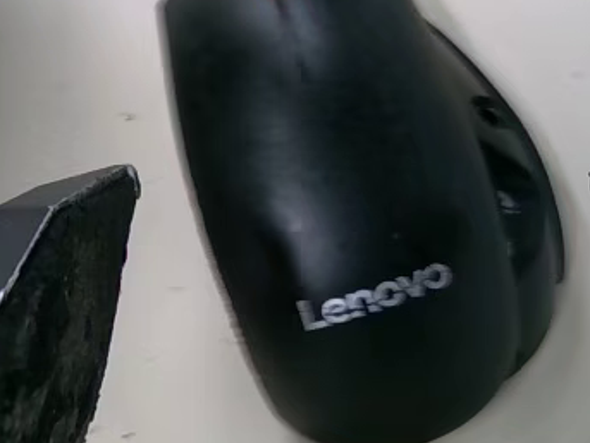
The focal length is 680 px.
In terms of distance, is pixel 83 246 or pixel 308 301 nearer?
pixel 83 246

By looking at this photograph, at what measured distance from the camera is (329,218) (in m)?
0.121

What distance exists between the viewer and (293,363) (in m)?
0.120

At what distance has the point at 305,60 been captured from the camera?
0.136 meters

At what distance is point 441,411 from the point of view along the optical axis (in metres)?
0.121

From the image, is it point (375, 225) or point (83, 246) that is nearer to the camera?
point (83, 246)

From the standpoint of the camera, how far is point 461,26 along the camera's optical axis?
0.624 ft

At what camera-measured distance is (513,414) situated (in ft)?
0.440

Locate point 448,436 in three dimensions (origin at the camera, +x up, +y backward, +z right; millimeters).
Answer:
(-42, -135, 30)

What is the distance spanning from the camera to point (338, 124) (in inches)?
5.09

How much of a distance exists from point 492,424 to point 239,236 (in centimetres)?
6.1

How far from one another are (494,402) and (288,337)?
4.6 centimetres

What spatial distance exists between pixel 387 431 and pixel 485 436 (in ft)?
0.081

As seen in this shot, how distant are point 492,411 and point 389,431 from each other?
0.086 ft

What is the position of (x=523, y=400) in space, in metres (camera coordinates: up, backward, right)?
(-0.035, -0.134, 0.044)

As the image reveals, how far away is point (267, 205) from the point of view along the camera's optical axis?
0.125 meters

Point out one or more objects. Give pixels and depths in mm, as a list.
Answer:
- glossy mouse cover (336, 203): 122 mm
